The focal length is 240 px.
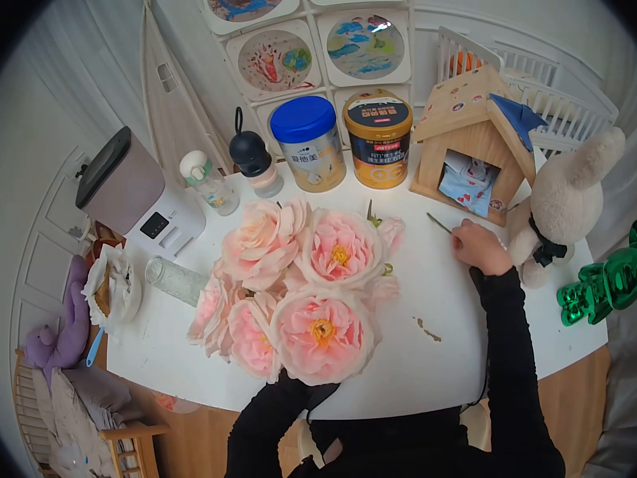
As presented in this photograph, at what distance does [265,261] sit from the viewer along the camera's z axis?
0.547 ft

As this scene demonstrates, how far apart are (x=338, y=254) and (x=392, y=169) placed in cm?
34.6

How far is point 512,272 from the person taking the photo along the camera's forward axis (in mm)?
267

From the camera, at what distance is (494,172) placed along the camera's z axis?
39.7 cm

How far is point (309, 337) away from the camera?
6.81 inches

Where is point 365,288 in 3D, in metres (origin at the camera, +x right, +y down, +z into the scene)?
(0.033, 0.035, 0.167)

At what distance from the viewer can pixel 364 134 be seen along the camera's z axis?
0.40 m

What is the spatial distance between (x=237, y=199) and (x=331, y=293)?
0.52 meters

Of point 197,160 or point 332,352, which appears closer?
point 332,352

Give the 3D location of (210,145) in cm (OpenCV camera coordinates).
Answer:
(-73.8, -65.0, 147.3)

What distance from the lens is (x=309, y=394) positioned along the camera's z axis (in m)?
0.33

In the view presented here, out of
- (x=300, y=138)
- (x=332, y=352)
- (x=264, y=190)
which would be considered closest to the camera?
(x=332, y=352)

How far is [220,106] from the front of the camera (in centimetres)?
143.2

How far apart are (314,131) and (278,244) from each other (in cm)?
30.0

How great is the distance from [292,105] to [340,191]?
227 millimetres

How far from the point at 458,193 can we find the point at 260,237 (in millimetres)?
401

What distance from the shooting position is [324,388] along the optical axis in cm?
33.0

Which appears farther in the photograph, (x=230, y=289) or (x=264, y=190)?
(x=264, y=190)

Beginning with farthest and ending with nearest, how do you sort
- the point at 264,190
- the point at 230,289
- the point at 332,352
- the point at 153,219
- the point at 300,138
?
the point at 264,190, the point at 153,219, the point at 300,138, the point at 230,289, the point at 332,352

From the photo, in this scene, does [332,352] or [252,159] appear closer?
[332,352]

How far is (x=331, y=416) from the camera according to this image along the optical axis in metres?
0.38

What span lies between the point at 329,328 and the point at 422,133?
362mm

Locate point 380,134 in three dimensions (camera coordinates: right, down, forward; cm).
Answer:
(10.4, -18.0, 38.1)
